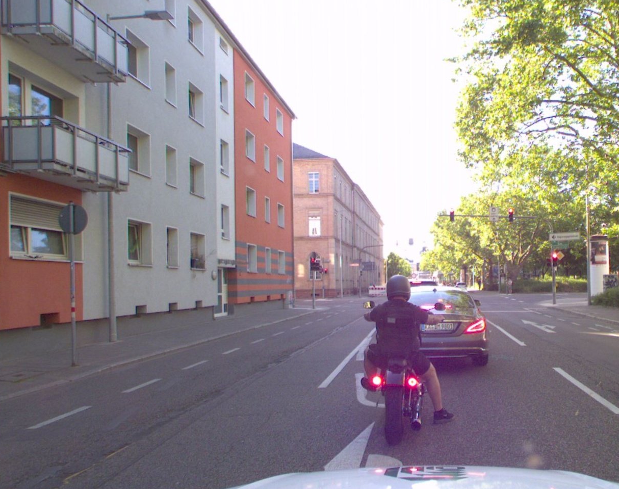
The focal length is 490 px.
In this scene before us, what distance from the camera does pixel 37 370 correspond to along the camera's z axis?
10.4 metres

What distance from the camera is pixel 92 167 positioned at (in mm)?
12644

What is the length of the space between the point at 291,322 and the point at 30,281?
10804 millimetres

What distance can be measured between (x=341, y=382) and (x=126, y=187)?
8.67m

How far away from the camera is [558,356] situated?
875cm

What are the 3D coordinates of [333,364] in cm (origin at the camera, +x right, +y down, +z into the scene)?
(53, 224, 928)

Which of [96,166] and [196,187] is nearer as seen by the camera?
[96,166]

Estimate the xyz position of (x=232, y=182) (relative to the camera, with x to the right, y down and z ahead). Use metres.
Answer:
(-3.09, -2.68, 23.72)

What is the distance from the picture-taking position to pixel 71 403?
7697 millimetres

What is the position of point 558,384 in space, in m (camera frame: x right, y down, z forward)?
(3.59, 1.99, 6.45)

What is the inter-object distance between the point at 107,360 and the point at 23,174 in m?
4.18

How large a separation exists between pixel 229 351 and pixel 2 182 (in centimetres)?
563

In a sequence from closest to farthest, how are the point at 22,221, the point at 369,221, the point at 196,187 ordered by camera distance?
the point at 22,221
the point at 196,187
the point at 369,221

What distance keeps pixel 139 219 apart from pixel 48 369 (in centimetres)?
653

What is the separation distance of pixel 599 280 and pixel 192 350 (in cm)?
2609

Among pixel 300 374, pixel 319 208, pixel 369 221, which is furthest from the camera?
pixel 369 221

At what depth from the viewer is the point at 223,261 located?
73.1ft

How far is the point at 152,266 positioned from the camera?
16.9 metres

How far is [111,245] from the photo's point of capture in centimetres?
1464

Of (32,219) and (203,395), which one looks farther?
(32,219)

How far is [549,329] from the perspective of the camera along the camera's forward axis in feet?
44.9

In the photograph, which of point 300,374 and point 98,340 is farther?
point 98,340

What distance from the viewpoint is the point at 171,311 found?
1828cm
